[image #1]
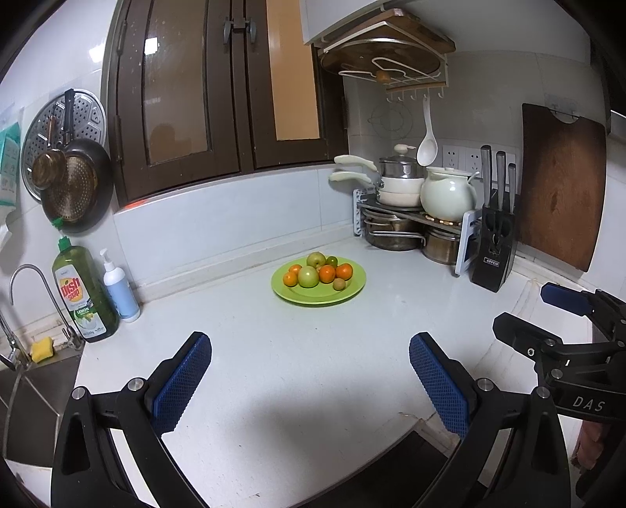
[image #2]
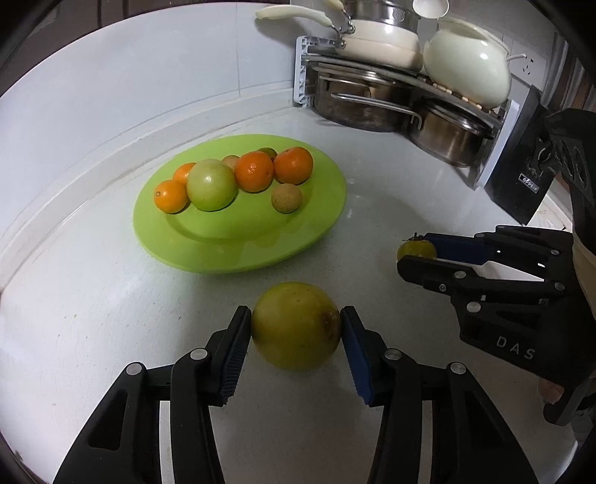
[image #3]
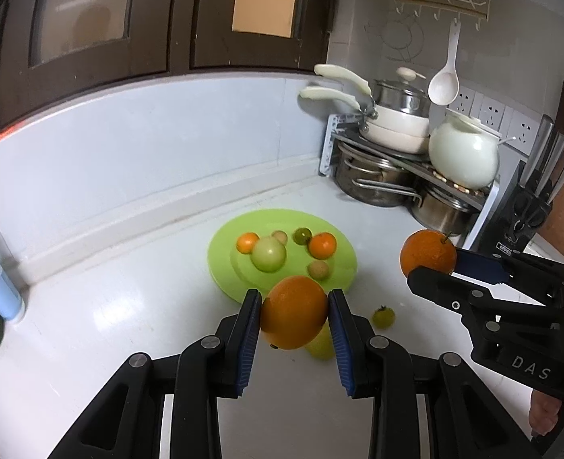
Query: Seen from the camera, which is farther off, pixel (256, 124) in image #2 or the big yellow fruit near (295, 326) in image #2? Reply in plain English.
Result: Pixel (256, 124) in image #2, I'd say.
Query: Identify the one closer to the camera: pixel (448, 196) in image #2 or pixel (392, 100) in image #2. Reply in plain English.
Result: Pixel (448, 196) in image #2.
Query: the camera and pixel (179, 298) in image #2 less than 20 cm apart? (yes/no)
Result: yes
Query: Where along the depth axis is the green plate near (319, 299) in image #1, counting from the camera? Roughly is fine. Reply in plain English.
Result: 49 cm, roughly.
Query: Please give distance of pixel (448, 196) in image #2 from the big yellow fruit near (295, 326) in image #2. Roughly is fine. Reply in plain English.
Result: Around 29 cm.
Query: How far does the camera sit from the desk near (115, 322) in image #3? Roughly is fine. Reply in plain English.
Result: 25 cm or so.
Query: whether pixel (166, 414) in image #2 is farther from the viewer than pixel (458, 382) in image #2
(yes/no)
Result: yes
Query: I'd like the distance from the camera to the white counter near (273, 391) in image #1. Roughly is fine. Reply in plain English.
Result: It's roughly 31 cm from the lens.
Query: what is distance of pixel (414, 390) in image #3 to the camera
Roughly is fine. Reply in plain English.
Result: Maybe 5 cm.
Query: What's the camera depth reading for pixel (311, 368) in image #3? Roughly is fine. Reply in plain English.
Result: Around 24 cm.
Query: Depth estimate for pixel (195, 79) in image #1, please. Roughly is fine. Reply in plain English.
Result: Maybe 47 cm.
